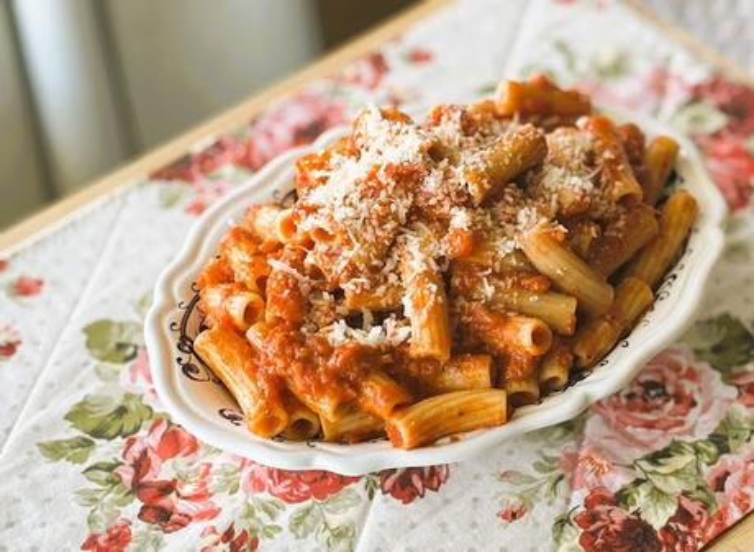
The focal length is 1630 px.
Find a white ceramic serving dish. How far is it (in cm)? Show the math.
Location: (358, 459)
Edge pixels: (151, 366), (702, 292)
Size in pixels = sqrt((702 - 151)**2 + (366 - 292)**2) = 556 px
Real size ~ 21.9 cm
Distance = focal length * real size / size in pixels = 1630 * 21.9 / 556 = 64.2 cm
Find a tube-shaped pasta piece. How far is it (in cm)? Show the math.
Location: (446, 416)
Edge pixels: (387, 431), (505, 402)
Size in pixels = sqrt((505 - 387)**2 + (431 - 402)**2) = 122 px
Real size ~ 4.6 cm
Distance = focal length * real size / size in pixels = 1630 * 4.6 / 122 = 61.5 cm
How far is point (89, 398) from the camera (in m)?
0.70
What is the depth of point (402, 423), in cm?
61.3
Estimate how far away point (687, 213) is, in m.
0.69
